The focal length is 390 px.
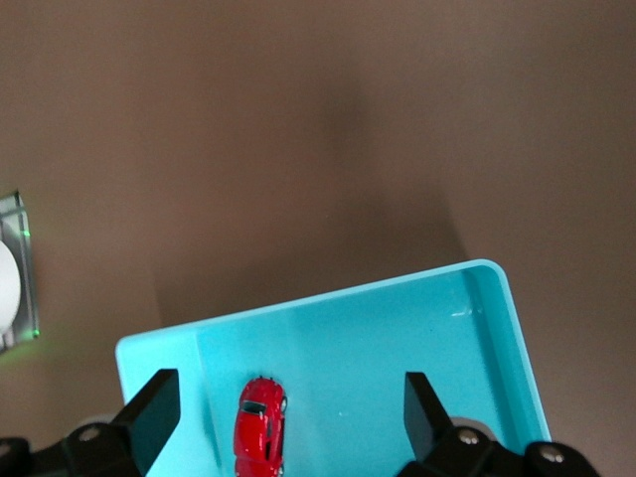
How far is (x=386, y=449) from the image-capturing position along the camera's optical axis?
1.171ft

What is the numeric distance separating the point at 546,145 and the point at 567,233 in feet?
0.251

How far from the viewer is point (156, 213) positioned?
43.0cm

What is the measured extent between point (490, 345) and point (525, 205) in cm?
12.5

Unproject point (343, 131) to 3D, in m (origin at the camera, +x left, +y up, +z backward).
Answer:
(-0.022, 0.105, -0.372)

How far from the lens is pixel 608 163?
1.025ft

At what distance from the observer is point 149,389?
0.428 ft

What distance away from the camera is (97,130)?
1.485 feet

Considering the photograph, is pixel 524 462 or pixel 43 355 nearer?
pixel 524 462

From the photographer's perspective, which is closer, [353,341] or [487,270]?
[487,270]

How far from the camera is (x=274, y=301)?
0.395 m

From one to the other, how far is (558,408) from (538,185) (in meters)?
0.193

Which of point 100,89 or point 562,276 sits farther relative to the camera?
point 100,89

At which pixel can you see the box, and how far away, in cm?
(517, 348), 25.4 cm

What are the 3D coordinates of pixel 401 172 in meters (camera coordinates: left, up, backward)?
(-0.076, 0.063, -0.358)

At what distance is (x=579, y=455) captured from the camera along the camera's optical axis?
0.096m

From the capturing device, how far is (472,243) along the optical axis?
34.3 centimetres

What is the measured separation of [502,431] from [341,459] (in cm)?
14.8
